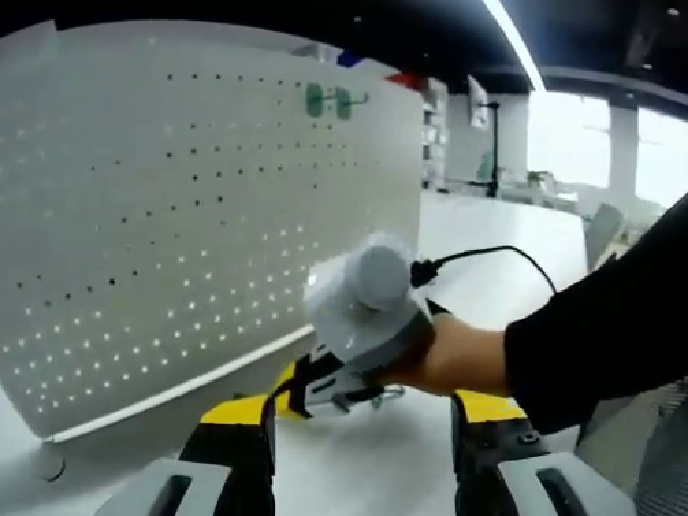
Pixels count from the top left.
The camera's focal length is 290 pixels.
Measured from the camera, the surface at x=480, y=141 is 4.19 m away.
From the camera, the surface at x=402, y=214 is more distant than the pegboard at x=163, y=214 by 0.28 m.
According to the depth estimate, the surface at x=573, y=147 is 3.58 m from the camera.
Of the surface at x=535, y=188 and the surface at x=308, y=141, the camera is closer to the surface at x=308, y=141.
